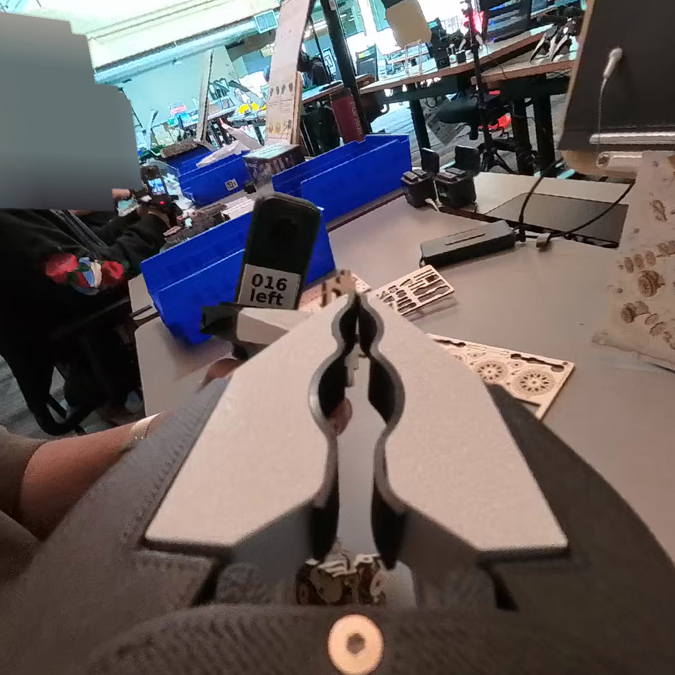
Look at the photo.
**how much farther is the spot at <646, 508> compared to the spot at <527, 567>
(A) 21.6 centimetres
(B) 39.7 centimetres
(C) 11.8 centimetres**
(A) 21.6 centimetres

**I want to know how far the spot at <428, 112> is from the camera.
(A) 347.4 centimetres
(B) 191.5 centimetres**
(A) 347.4 centimetres

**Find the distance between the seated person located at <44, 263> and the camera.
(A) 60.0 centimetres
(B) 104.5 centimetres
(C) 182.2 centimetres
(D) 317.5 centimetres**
(B) 104.5 centimetres

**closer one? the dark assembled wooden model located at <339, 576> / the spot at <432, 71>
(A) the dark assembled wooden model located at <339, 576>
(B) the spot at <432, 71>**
(A) the dark assembled wooden model located at <339, 576>

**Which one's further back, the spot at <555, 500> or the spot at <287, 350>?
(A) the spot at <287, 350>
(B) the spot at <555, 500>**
(A) the spot at <287, 350>

